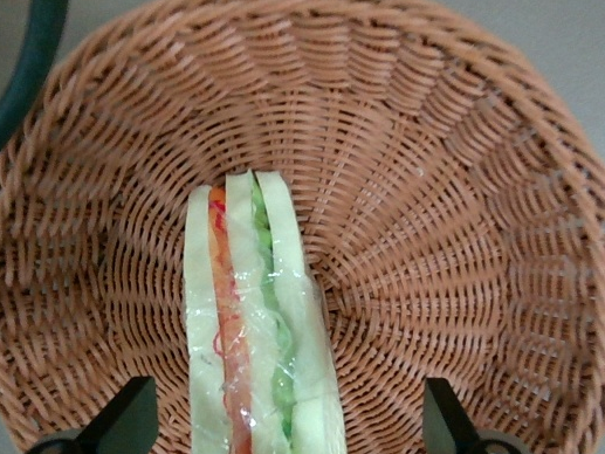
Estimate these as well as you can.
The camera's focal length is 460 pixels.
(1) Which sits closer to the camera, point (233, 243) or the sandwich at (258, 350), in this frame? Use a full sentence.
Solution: Between the sandwich at (258, 350) and point (233, 243), the nearer to the camera turns out to be the sandwich at (258, 350).
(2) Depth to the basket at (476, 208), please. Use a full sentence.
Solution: In this image, the depth of the basket at (476, 208) is roughly 22.2cm.
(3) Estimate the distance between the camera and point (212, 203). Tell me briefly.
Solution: The distance between the lens and point (212, 203) is 20.6cm.
